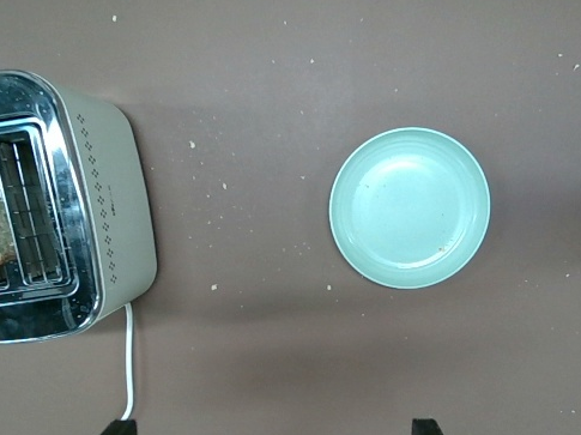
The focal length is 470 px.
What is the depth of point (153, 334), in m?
0.62
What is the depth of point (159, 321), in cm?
62.2
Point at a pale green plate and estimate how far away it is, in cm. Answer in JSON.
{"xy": [410, 206], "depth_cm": 58.8}
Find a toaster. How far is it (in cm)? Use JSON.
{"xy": [112, 200], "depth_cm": 47.7}
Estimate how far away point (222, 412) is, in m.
0.64
